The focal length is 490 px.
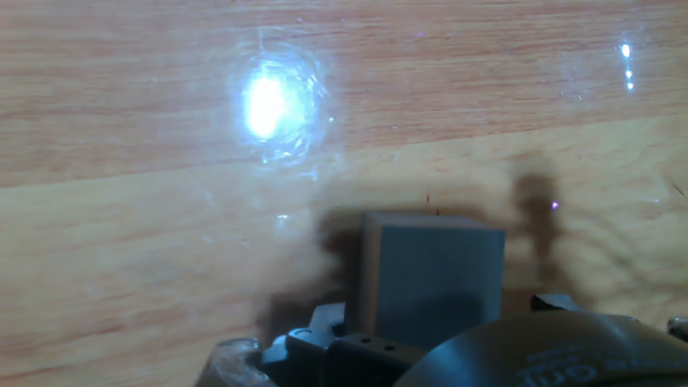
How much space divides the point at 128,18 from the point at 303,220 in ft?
0.47

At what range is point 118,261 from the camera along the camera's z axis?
0.27 m

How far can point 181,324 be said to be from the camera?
27.1 centimetres

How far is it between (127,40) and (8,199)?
4.14 inches

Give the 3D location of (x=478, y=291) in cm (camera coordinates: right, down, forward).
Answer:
(6.0, 4.4, 22.8)

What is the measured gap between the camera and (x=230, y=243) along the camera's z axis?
271 mm

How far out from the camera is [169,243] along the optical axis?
0.879 feet

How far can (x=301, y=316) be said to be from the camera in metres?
0.28

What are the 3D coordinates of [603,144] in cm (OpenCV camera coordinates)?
(15.0, -3.1, 29.1)

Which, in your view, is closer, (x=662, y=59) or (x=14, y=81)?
(x=14, y=81)

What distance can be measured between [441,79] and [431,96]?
1.1 cm

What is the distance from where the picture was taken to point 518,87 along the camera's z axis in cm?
28.3

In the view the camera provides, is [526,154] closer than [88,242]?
No

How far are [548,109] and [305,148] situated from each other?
144 mm

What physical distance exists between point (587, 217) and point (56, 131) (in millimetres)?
303

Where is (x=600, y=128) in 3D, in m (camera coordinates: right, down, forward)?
(0.148, -0.040, 0.290)

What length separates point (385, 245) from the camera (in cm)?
22.2

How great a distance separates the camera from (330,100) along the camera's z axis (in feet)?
0.89

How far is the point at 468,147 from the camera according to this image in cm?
28.2

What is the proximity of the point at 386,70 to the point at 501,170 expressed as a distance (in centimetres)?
8.9
